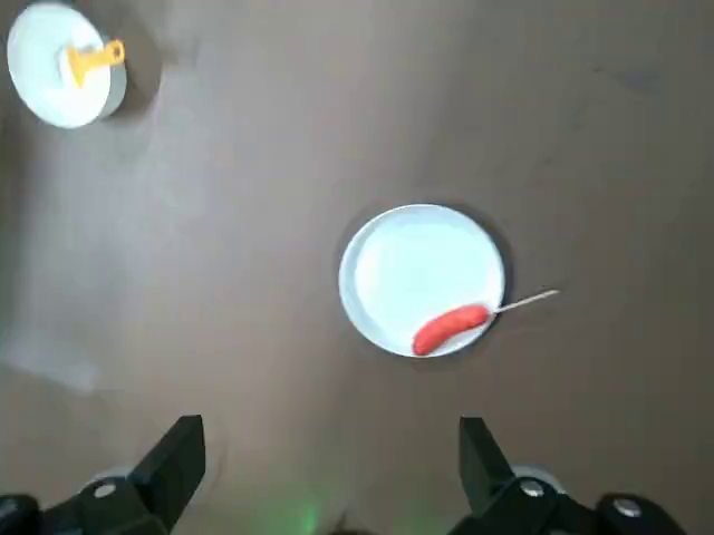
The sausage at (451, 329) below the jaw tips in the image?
No.
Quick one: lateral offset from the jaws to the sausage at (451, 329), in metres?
0.112 m right, approximately.
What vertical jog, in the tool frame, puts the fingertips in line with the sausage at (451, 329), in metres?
Move 0.052 m down.
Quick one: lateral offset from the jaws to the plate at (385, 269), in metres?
0.038 m right, approximately.
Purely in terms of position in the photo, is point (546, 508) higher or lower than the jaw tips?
Point (546, 508) is lower in the photo.
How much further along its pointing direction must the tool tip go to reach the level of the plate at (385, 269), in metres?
0.352 m ahead.
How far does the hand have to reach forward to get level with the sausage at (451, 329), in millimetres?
Looks like 329 mm.
